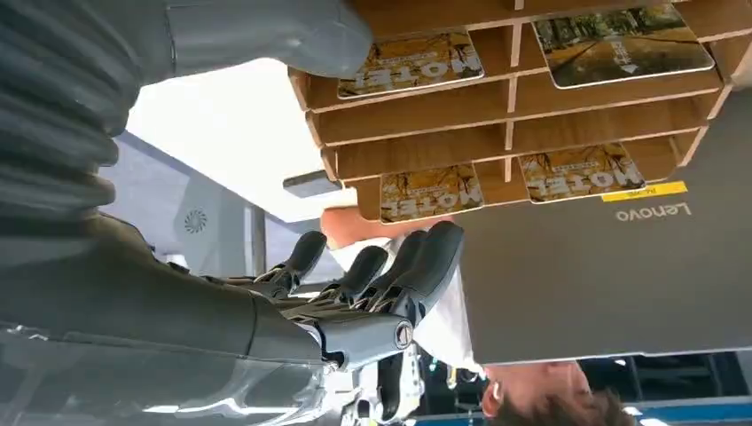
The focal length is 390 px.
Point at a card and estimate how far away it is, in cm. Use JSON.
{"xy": [612, 46], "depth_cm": 13.8}
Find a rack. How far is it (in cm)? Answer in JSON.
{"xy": [497, 117], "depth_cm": 18.3}
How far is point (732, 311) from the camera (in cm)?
27.8
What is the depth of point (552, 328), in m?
0.296
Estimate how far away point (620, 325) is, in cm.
28.8
